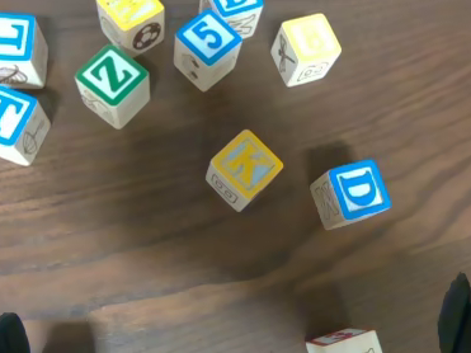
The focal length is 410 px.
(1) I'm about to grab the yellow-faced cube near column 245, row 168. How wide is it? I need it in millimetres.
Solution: ~37 mm
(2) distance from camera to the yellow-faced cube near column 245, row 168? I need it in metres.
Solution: ~0.225 m
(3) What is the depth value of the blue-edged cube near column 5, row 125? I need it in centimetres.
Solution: ~21.0 cm
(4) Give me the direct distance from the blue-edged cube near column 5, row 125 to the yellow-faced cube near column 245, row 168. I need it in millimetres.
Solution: ~126 mm
